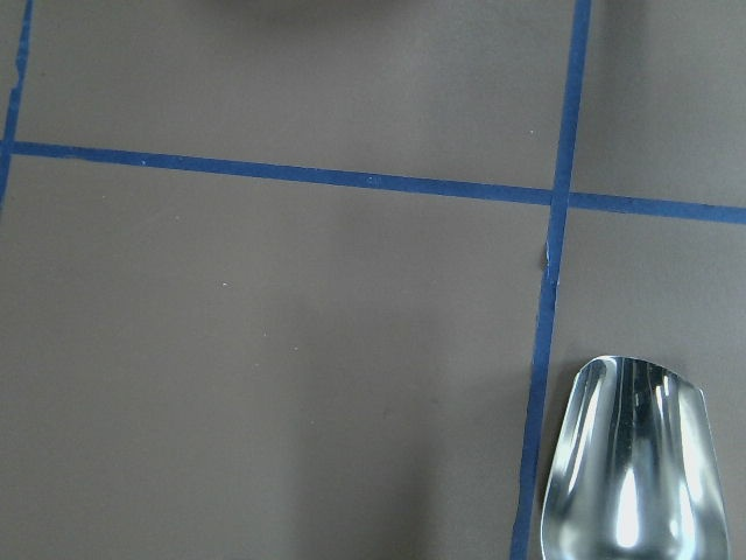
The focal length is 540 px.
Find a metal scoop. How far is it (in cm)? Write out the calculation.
Position in the image: (630, 468)
Opposite edges: (553, 457), (715, 457)
Span in the image = 715 - 553 = 162 px
Real span ~ 9.1 cm
Depth = focal length * real span / span in the image = 540 * 9.1 / 162 = 30.3 cm
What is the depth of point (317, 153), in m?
0.367
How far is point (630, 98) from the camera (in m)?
0.340
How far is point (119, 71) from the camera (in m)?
0.393
